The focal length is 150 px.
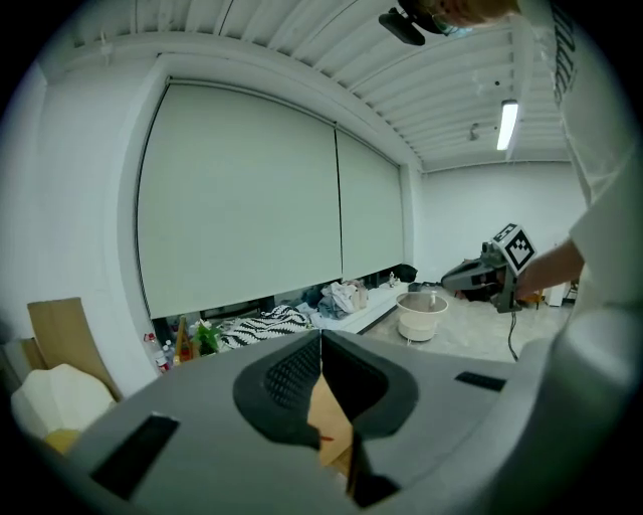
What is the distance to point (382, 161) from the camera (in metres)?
2.196

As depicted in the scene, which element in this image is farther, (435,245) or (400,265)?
(435,245)

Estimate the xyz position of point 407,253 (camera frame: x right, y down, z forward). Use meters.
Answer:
(1.665, -0.070, 2.724)

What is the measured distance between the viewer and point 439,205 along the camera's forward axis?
2.872 m

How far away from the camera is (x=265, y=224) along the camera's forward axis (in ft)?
3.701

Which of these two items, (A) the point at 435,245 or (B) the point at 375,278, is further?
(A) the point at 435,245

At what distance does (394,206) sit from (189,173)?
109.58 inches

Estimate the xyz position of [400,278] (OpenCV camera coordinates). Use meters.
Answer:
(1.389, 0.364, 2.497)

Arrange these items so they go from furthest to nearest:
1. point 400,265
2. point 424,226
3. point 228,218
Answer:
point 424,226 → point 400,265 → point 228,218

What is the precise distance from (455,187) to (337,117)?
3046mm

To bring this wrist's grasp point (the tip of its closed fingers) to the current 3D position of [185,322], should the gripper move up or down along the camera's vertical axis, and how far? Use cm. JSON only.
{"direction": "down", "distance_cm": 30.6}

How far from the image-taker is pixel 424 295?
1693 mm

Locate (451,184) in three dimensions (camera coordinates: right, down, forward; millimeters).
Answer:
(2936, -1653, 2617)

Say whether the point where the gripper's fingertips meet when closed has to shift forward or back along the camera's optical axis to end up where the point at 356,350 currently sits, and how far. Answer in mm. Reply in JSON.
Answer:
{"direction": "back", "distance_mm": 36}

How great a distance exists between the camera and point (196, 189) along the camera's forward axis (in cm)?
79.4

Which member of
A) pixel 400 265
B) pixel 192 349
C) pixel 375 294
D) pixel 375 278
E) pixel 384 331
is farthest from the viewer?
pixel 400 265

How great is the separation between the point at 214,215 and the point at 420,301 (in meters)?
2.147

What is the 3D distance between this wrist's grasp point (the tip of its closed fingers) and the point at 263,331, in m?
0.741

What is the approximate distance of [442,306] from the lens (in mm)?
1360

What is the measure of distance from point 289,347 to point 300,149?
1615mm

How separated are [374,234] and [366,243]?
240mm

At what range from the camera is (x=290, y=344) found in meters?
0.082

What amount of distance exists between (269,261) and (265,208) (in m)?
0.414

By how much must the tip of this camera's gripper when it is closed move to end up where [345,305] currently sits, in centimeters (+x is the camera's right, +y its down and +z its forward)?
(22.7, 42.6, 136.5)

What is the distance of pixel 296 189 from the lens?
50.21 inches

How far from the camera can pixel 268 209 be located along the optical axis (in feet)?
3.717
